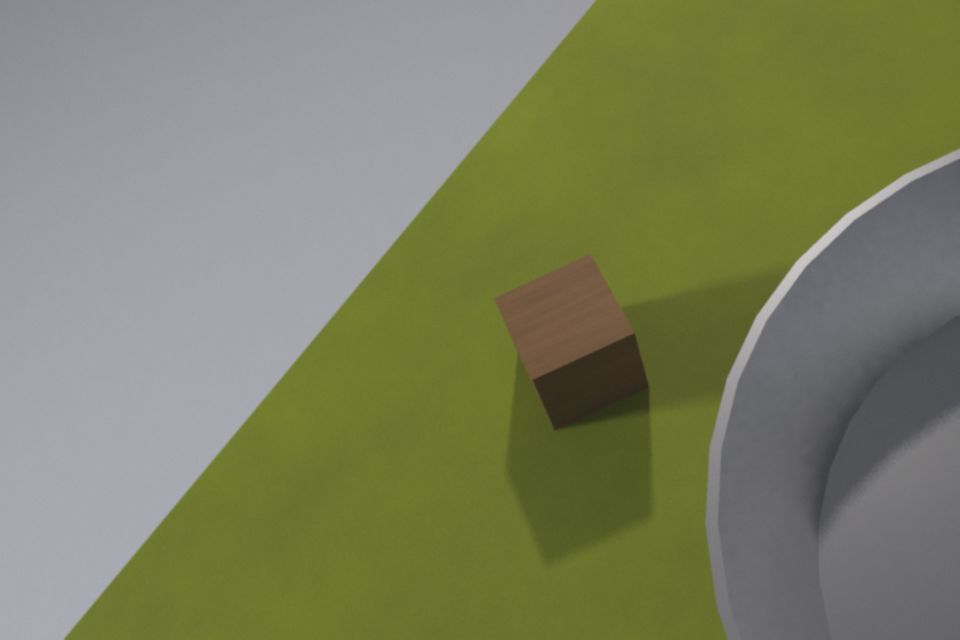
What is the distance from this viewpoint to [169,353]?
1.372 meters

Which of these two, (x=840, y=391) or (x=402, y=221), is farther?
(x=402, y=221)

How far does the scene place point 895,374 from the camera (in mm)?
334

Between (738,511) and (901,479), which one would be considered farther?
(901,479)

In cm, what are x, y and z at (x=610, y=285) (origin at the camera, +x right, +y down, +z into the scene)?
(4.4, -1.2, 38.2)

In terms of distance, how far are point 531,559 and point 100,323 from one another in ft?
3.941

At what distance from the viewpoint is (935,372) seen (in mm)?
331

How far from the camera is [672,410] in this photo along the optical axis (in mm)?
351

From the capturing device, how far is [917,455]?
319 millimetres

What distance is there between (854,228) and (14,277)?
140.1 centimetres

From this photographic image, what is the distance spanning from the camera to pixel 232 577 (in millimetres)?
358

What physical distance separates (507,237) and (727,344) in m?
0.091

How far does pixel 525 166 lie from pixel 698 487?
14.5 cm

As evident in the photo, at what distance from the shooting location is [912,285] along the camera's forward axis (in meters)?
0.331

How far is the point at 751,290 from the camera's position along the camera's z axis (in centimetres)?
36.7

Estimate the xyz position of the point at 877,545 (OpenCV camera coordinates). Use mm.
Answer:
(109, 62, 308)

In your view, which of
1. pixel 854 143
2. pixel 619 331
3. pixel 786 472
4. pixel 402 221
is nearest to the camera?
pixel 786 472

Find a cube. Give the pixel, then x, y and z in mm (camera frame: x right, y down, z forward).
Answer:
(573, 341), at (28, 6, 334)
